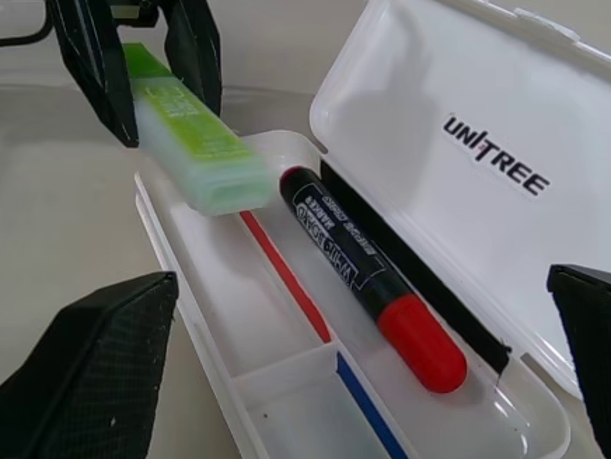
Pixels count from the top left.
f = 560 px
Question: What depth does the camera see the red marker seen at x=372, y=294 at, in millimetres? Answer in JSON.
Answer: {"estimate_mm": 151}

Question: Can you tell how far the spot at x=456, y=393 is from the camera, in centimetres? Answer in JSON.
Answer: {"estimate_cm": 14.0}

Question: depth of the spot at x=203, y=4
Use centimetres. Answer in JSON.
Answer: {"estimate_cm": 20.0}

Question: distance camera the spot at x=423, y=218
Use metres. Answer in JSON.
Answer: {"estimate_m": 0.170}

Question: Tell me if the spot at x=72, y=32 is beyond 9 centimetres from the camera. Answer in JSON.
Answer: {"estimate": true}

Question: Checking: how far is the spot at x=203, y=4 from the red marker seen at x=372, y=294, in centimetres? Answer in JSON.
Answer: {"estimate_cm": 12.1}

